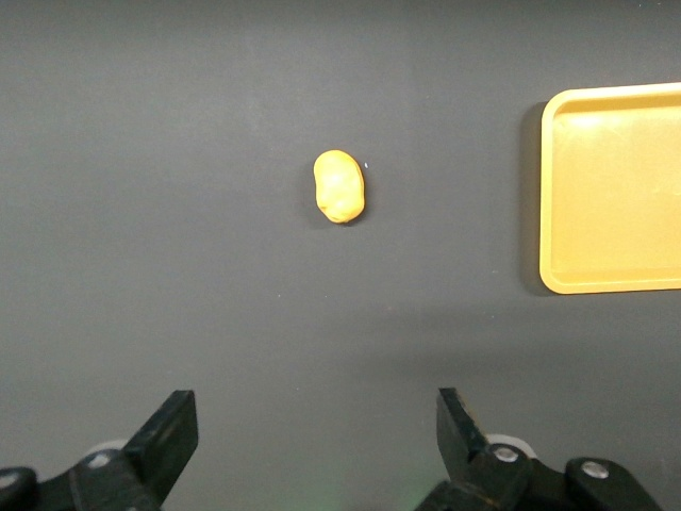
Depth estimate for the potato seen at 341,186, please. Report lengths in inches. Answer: It's roughly 20.5in from the lens.
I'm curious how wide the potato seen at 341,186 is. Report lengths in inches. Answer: I'd say 2.5in.
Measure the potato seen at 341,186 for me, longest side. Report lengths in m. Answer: 0.097m end to end.
